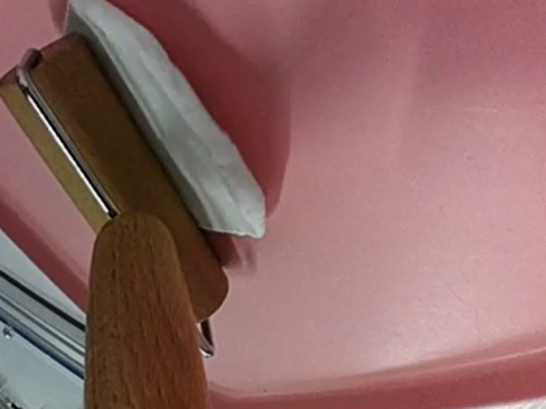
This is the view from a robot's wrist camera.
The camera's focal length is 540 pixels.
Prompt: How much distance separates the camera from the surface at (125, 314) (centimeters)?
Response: about 10.9 centimeters

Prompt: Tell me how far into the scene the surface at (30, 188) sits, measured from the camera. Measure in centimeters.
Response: about 24.5 centimeters

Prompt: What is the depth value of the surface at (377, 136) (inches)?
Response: about 5.2 inches

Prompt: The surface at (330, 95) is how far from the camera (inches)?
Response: about 5.1 inches

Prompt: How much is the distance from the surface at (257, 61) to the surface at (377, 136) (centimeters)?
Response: about 3.5 centimeters

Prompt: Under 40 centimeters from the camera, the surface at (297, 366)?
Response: yes

